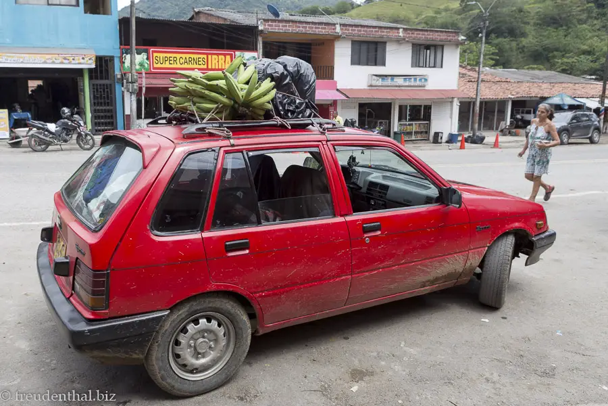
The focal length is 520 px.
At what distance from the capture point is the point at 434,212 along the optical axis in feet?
13.0

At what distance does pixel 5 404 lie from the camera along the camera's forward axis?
2992mm

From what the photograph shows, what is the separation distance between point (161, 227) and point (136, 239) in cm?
17

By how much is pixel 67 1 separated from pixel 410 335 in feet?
74.7

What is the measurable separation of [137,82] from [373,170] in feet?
58.5

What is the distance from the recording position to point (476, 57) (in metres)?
57.2

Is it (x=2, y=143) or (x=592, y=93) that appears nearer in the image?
(x=2, y=143)

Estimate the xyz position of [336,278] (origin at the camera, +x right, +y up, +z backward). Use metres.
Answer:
(0.23, -0.52, -3.55)

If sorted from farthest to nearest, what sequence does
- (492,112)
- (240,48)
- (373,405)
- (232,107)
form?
(492,112), (240,48), (232,107), (373,405)

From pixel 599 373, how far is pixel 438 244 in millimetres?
1377

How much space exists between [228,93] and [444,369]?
95.4 inches

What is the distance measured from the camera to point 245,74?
12.6 feet

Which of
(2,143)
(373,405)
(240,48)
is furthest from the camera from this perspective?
(240,48)

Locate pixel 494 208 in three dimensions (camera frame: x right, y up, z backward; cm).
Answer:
(160, -4, -432)

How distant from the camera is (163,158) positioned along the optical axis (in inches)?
118

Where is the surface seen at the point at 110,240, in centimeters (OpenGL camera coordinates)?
(-104, -20, -276)

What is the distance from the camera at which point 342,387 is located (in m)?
3.27

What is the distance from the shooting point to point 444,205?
402cm

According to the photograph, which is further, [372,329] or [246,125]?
[372,329]

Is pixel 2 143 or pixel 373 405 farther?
pixel 2 143

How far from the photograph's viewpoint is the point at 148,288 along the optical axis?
2857mm

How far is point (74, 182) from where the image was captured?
3.69 metres

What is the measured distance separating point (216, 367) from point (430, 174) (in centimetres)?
215
